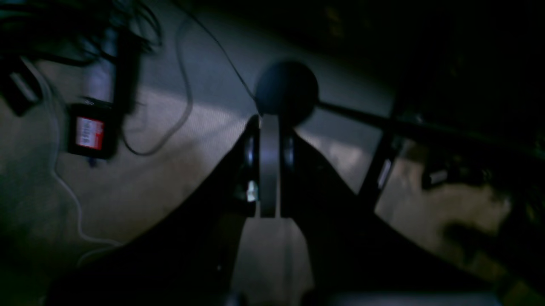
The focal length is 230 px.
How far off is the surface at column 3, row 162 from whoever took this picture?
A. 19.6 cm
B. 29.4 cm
B
